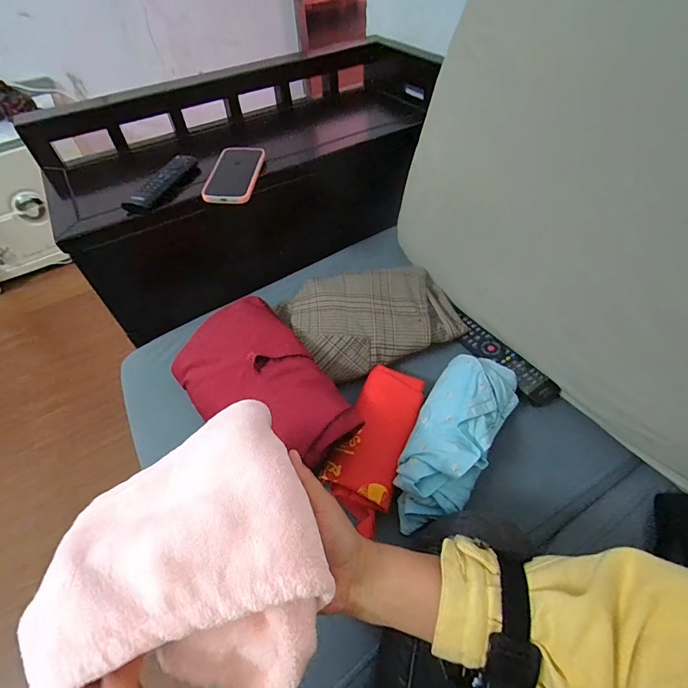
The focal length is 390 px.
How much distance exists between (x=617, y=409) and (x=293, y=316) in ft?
1.619

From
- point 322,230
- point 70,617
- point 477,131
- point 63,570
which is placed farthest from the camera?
point 322,230

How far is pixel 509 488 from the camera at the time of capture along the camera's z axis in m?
0.559

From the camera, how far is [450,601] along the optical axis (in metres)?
0.299

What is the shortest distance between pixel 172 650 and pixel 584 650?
0.296 m

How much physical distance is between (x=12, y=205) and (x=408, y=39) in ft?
5.097

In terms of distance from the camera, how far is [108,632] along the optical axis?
234mm

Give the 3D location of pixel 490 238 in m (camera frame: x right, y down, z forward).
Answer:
(0.226, -0.163, 0.595)

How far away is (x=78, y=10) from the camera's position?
1.556 metres

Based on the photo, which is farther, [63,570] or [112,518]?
[112,518]

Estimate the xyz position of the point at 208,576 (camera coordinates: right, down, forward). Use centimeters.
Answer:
(-9.3, 15.9, 26.4)

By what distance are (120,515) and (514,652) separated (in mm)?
319

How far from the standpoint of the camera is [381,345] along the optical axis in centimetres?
64.1

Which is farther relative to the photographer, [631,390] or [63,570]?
[631,390]

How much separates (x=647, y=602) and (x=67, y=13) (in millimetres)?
2364

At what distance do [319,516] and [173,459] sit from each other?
0.141m

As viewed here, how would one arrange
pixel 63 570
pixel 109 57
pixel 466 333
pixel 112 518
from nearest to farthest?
1. pixel 63 570
2. pixel 112 518
3. pixel 466 333
4. pixel 109 57

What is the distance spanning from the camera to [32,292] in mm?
1626

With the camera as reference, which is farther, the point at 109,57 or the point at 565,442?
the point at 109,57

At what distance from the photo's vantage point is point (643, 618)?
0.268m

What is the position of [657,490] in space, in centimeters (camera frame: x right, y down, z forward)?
(41.3, 19.4, 51.0)

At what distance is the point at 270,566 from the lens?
10.71 inches

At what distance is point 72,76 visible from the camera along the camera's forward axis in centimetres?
165.3
